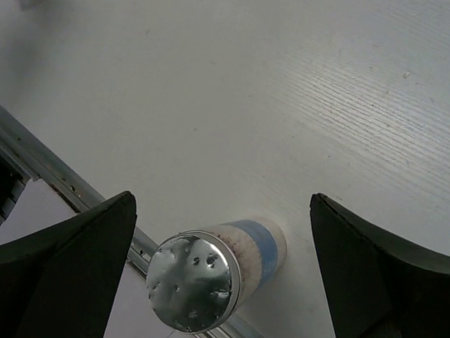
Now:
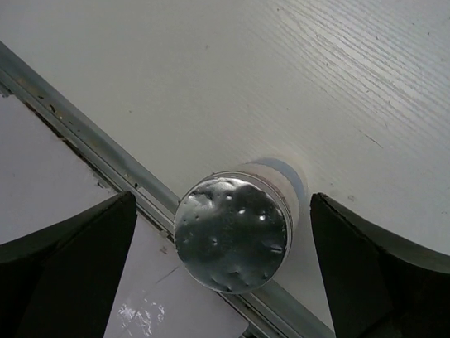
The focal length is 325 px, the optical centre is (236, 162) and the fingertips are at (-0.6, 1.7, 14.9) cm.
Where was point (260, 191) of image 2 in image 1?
[210, 245]
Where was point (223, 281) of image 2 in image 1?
[184, 322]
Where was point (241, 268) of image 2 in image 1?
[197, 311]
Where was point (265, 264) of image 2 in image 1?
[215, 307]
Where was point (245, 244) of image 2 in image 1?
[199, 290]
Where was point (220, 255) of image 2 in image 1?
[181, 300]
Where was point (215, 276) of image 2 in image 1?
[178, 318]
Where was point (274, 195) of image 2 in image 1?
[223, 249]
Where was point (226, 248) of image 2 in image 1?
[185, 294]
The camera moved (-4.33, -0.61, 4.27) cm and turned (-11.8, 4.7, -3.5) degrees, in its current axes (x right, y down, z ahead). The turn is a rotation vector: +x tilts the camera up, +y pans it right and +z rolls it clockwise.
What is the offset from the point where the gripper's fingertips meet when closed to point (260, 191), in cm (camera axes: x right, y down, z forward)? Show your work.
Match in image 1: (210, 245)
Lens distortion: small
Without the rotation = (210, 245) rotated by (11.8, -4.7, 3.5) degrees = (181, 174)
Shift in x = 181 - 260 = -79 px
Pixels from centre = 181 - 236 = -55 px
Depth = (focal length · move right - pixels from centre · move ahead) / shift = (325 · (-4.33) - (-55) · 4.27) / (-79) = (-1407.25 - (-234.85)) / (-79) = -1172.4 / (-79) = 14.8 cm
Right of the camera = (x - centre x) · depth / focal length = (260 - 236) · 14.8 / 325 = 1.1 cm
Down from the camera = (y - centre y) · depth / focal length = (191 - 162) · 14.8 / 325 = 1.3 cm
Offset = (right, down, depth) - fingertips = (1.1, 1.3, 14.8) - (-0.6, 1.7, 14.9) = (1.7, -0.4, -0.1) cm
If I closed now, would that point be between the fingertips? yes
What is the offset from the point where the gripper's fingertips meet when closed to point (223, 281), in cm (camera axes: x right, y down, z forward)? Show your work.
Match in image 1: (184, 322)
Lens distortion: small
Without the rotation = (184, 322) rotated by (11.8, -4.7, 3.5) degrees = (154, 244)
Shift in x = 154 - 223 = -69 px
Pixels from centre = 154 - 236 = -82 px
Depth = (focal length · move right - pixels from centre · move ahead) / shift = (325 · (-4.33) - (-82) · 4.27) / (-69) = (-1407.25 - (-350.14)) / (-69) = -1057.11 / (-69) = 15.3 cm
Right of the camera = (x - centre x) · depth / focal length = (223 - 236) · 15.3 / 325 = -0.6 cm
Down from the camera = (y - centre y) · depth / focal length = (281 - 162) · 15.3 / 325 = 5.6 cm
Offset = (right, down, depth) - fingertips = (-0.6, 5.6, 15.3) - (-0.6, 1.7, 14.9) = (0.0, 3.9, 0.4) cm
If I closed now, would that point be between the fingertips? no
